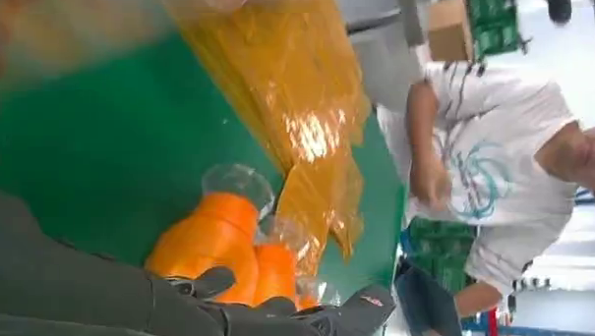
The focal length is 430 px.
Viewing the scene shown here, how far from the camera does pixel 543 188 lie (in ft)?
3.183

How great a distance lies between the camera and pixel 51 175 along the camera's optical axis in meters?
0.241

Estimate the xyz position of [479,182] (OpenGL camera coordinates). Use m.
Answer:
(0.437, -0.035, -1.029)

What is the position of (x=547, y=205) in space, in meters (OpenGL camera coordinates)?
(0.575, -0.088, -0.984)

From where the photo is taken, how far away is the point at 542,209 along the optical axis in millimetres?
992

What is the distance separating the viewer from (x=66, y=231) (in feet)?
0.804

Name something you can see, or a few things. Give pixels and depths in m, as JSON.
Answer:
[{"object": "orange bottles", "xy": [215, 235], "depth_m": 0.284}]

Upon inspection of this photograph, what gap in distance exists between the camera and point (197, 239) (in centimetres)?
27.9

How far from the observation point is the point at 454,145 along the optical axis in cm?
104.4

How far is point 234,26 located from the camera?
42.3 centimetres

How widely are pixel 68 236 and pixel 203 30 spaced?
0.218m

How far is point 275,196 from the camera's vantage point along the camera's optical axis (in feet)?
1.592
